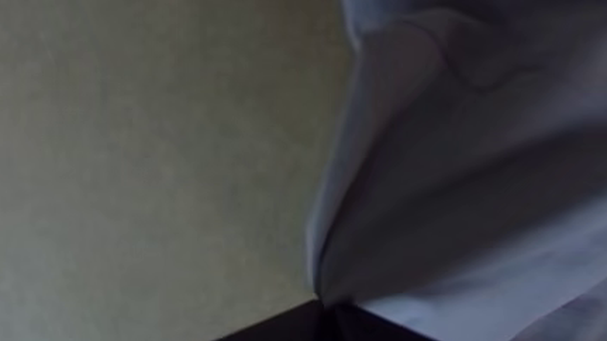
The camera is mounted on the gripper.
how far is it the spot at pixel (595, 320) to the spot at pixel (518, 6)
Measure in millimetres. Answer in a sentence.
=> A straight line from the spot at pixel (595, 320) to the spot at pixel (518, 6) would be 148 mm long.
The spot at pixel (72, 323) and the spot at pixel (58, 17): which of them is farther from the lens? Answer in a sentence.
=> From the camera's viewpoint, the farther of the spot at pixel (72, 323) and the spot at pixel (58, 17) is the spot at pixel (72, 323).
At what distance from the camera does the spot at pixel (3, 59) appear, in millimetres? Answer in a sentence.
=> The z-distance from the camera to the spot at pixel (3, 59) is 144 mm.
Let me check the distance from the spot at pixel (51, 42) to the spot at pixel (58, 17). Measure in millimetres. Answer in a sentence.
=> The spot at pixel (51, 42) and the spot at pixel (58, 17) sit about 9 mm from each other.
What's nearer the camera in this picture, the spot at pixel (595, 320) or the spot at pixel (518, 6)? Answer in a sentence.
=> Checking the spot at pixel (595, 320) against the spot at pixel (518, 6), the one with less depth is the spot at pixel (518, 6).
